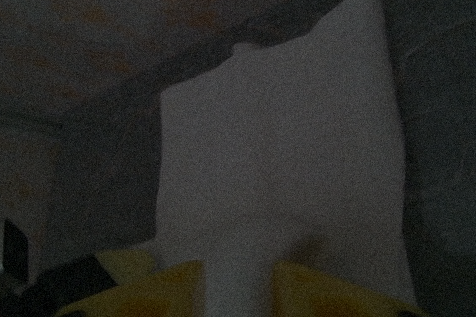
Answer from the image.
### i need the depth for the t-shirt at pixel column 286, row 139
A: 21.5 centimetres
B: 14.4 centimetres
A

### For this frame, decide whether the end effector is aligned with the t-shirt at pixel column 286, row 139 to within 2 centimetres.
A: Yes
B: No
B

